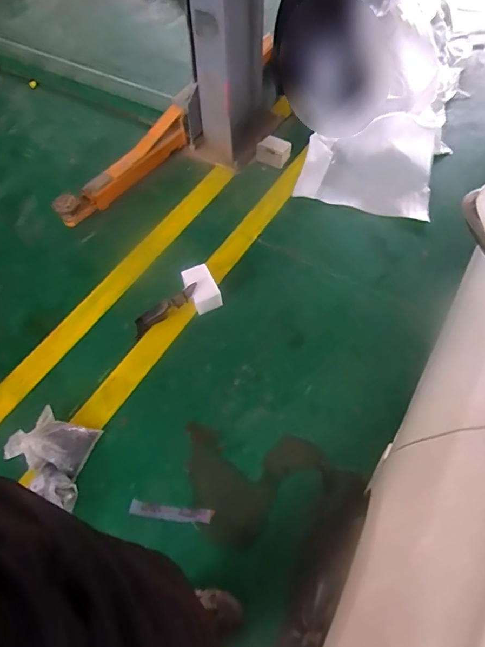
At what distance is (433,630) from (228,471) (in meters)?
0.962

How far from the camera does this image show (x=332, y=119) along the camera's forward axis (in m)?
2.229

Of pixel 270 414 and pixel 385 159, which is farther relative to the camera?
pixel 385 159

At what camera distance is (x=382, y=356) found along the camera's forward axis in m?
1.526

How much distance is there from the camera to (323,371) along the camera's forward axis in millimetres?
1566

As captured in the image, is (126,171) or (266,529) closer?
(266,529)

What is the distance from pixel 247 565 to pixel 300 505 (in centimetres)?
24.7

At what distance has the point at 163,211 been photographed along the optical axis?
6.796ft

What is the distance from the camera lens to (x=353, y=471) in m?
1.435

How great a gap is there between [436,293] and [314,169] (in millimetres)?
861

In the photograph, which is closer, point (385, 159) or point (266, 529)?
point (266, 529)

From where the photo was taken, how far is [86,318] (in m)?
1.676

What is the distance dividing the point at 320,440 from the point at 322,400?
0.451 feet

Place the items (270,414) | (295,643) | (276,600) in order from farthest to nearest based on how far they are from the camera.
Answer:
(270,414) → (276,600) → (295,643)

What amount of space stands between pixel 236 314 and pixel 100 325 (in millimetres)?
540

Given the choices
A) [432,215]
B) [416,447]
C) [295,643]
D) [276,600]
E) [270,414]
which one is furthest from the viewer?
[432,215]

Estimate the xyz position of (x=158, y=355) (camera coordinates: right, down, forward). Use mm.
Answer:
(-325, 123, 1630)

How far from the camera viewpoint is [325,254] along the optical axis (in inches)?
69.39

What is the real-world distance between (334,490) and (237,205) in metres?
1.336

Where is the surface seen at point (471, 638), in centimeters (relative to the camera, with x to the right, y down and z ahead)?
(26.2, 36.0, 49.9)

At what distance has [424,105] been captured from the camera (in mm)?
2121

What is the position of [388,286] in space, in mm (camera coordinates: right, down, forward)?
(565, -145, 1654)

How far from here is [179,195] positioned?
209.8 cm
